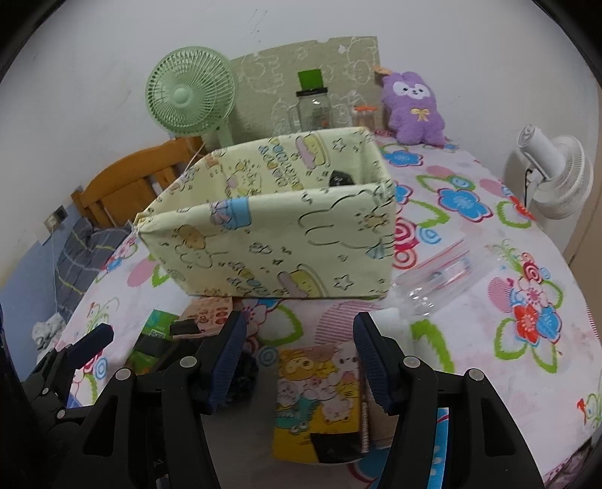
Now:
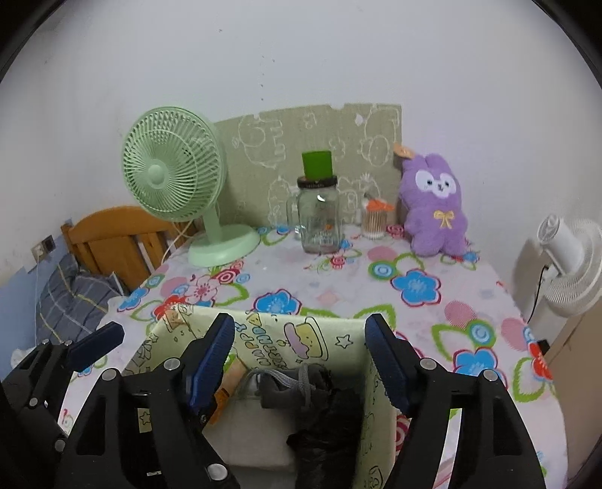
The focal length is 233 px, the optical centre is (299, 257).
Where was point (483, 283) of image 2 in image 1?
[461, 159]
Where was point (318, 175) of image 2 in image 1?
[312, 85]
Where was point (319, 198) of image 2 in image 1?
[314, 101]
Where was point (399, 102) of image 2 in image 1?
[375, 35]
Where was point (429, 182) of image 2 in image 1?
[405, 89]
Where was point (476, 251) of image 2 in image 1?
[455, 145]
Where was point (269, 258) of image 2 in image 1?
hidden
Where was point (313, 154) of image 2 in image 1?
[307, 72]
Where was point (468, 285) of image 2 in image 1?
[447, 159]
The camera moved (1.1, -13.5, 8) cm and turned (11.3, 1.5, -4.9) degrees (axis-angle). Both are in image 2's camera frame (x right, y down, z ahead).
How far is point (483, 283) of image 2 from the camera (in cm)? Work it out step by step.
In image 1: (461, 159)
Lens distortion: too large to triangulate
Estimated depth ≈ 29.6 cm
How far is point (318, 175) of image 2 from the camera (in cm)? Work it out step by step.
In image 1: (312, 85)
Lens distortion: too large to triangulate
Estimated depth ≈ 37.2 cm
